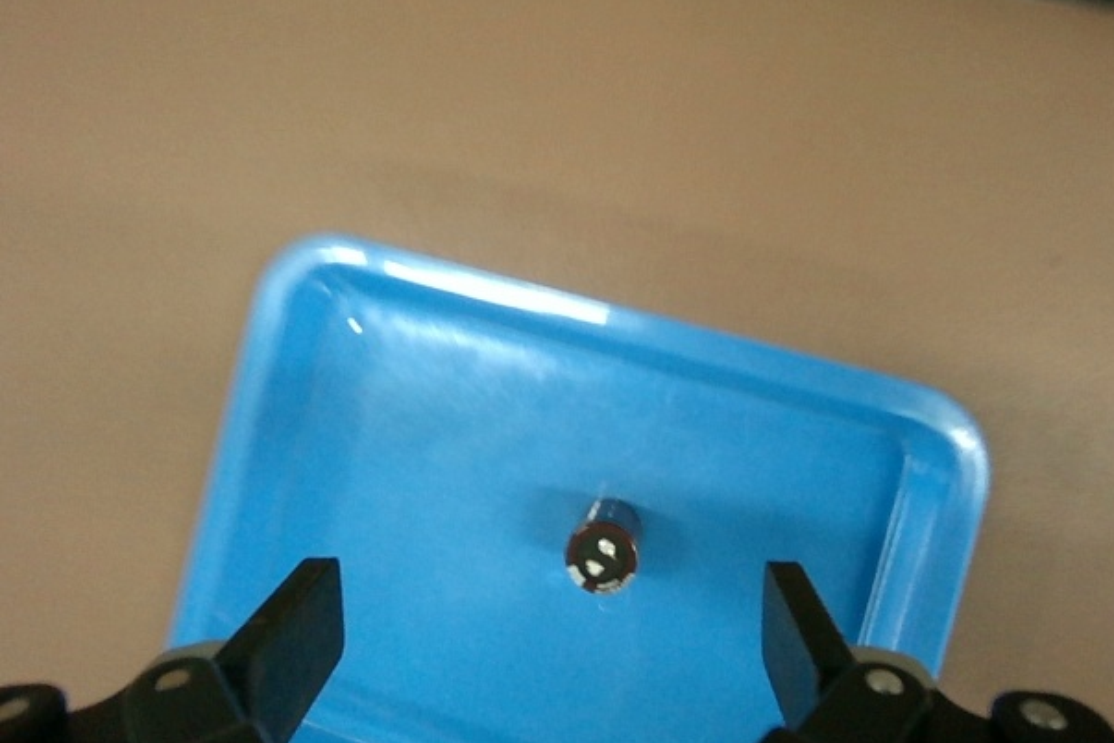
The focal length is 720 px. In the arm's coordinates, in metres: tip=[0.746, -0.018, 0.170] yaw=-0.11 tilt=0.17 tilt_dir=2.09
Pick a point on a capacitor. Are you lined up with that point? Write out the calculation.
Capacitor: pixel (603, 546)
Spot straight below the gripper: (614, 482)
Gap right in the image ≈ 0.000 m
Gap up in the image ≈ -0.016 m
Image right, in the arm's axes = (cos(yaw), sin(yaw)) = (cos(-0.11), sin(-0.11)) = (0.994, -0.110)
Image up, in the arm's axes = (-sin(yaw), cos(yaw)) = (0.110, 0.994)
Move = gap right × image right + gap up × image up = 0.000 × (0.994, -0.110) + (-0.016) × (0.110, 0.994) = (-0.002, -0.016) m
Goal = tip + move = (0.746, -0.018) + (-0.002, -0.016) = (0.744, -0.034) m
Distance to move = √((-0.002)² + (-0.016)²) = 0.016 m
Lined up (within 0.02 m)? 0.016 < 0.02, so yes
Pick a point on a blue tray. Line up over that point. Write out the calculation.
Blue tray: pixel (278, 414)
Spot straight below the gripper: (614, 482)
Gap right in the image ≈ -0.159 m
Gap up in the image ≈ 0.034 m
Image right, in the arm's axes = (cos(yaw), sin(yaw)) = (cos(-0.11), sin(-0.11)) = (0.994, -0.110)
Image up, in the arm's axes = (-sin(yaw), cos(yaw)) = (0.110, 0.994)
Move = gap right × image right + gap up × image up = -0.159 × (0.994, -0.110) + 0.034 × (0.110, 0.994) = (-0.154, 0.051) m
Goal = tip + move = (0.746, -0.018) + (-0.154, 0.051) = (0.592, 0.033) m
Distance to move = √((-0.154)² + 0.051²) = 0.162 m
Lined up to begin with (within 0.02 m)? 0.162 ≥ 0.02, so no
